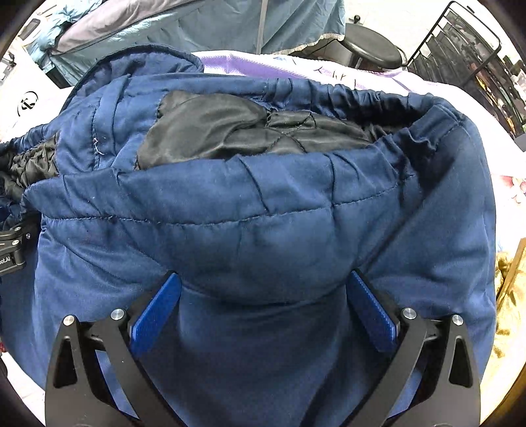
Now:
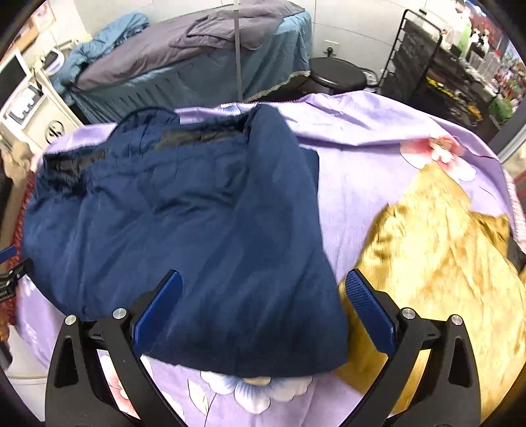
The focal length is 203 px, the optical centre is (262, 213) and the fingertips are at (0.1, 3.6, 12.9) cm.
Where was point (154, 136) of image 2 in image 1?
[144, 101]
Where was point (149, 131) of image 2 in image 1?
[132, 91]
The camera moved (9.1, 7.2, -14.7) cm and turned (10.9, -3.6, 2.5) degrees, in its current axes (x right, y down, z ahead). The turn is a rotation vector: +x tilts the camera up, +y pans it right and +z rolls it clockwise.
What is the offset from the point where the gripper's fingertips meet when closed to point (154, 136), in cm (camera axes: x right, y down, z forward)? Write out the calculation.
Match in image 1: (144, 101)
Lens distortion: too large to triangulate
Depth ~ 24.3 cm
Right of the camera ~ -15.3 cm
Down from the camera ~ -11.0 cm
Offset = (right, down, depth) - fingertips = (-15.3, -11.0, 24.3) - (0.1, 3.6, 12.9) = (-15.4, -14.6, 11.4) cm
Between the fingers? no
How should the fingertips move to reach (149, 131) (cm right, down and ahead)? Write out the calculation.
Match in image 1: (132, 91)
Lens distortion: too large to triangulate
Depth ~ 24.7 cm
Right of the camera ~ -16.7 cm
Down from the camera ~ -12.0 cm
Offset = (right, down, depth) - fingertips = (-16.7, -12.0, 24.7) - (0.1, 3.6, 12.9) = (-16.8, -15.6, 11.8) cm
Between the fingers? no
